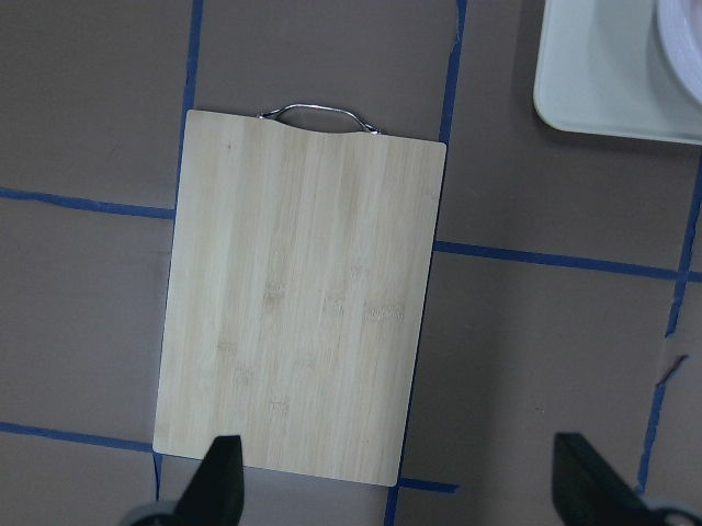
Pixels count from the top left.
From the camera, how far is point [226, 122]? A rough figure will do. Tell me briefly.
The camera is separated from point [226, 122] by 47 cm.
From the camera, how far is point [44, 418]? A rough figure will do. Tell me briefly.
The camera is separated from point [44, 418] by 51 cm.
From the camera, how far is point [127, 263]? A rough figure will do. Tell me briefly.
The camera is separated from point [127, 263] by 49 cm.
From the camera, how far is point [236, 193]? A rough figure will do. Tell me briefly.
The camera is separated from point [236, 193] by 47 cm.
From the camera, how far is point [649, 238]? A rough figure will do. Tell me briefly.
The camera is separated from point [649, 238] by 47 cm.
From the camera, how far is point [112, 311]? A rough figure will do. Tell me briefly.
The camera is separated from point [112, 311] by 50 cm.
